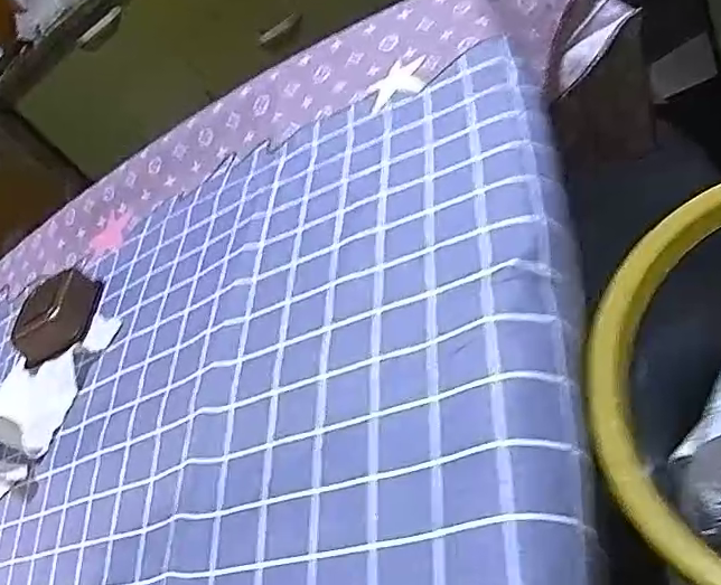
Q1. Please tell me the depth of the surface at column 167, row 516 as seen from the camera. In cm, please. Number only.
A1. 29.8

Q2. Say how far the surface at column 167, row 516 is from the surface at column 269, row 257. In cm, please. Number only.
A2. 15.0

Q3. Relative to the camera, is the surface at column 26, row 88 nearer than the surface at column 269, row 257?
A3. No

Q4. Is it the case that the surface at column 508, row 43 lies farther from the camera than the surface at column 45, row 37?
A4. No

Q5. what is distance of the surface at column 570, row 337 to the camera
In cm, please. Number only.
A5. 26.3

